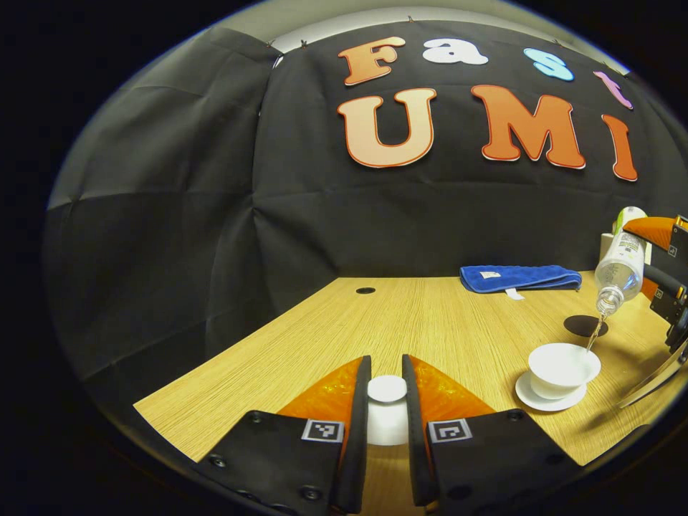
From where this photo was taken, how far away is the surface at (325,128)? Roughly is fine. About 65 centimeters.
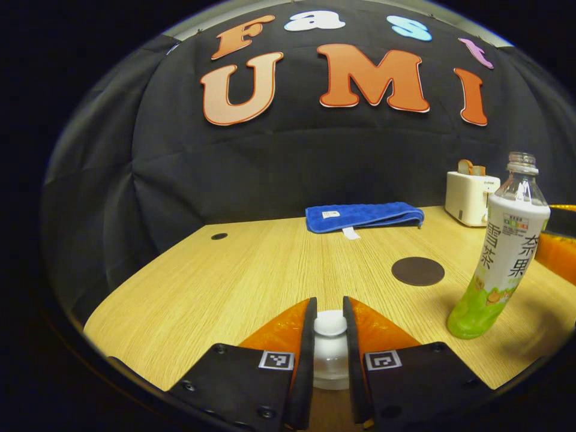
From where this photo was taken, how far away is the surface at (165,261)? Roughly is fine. About 43 centimeters.
